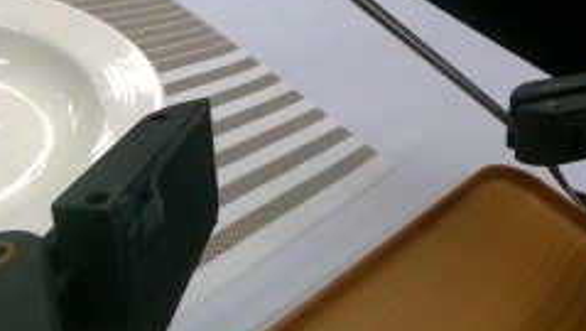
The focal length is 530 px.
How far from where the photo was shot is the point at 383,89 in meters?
0.42

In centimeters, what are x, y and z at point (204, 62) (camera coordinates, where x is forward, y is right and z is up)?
(38.2, -6.1, 7.3)

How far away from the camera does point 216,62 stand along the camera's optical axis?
0.39 m

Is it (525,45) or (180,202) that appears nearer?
(180,202)

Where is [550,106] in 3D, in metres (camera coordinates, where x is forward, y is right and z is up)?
(0.172, 0.088, 0.020)

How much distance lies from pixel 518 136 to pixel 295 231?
0.454 ft

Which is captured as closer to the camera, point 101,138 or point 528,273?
point 101,138

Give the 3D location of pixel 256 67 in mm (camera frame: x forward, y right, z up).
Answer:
(392, -26, 72)

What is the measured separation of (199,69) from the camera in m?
0.37

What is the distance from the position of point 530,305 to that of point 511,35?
0.98 m

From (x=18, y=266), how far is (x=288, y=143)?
274 millimetres

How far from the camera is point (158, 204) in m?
0.08

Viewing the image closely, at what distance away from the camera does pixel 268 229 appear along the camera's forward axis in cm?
28.1

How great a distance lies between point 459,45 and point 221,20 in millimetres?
238

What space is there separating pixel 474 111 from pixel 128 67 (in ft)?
0.89

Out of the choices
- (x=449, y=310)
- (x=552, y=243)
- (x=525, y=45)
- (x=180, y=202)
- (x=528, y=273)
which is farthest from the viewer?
(x=525, y=45)

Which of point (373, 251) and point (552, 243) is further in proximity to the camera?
point (552, 243)

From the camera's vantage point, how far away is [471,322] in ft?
0.85

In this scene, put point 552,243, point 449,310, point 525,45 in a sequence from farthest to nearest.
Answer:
point 525,45 > point 552,243 > point 449,310

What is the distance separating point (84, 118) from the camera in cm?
28.5

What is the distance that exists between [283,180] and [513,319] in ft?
0.47

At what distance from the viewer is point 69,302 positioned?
7.2 cm

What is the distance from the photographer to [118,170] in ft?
0.26
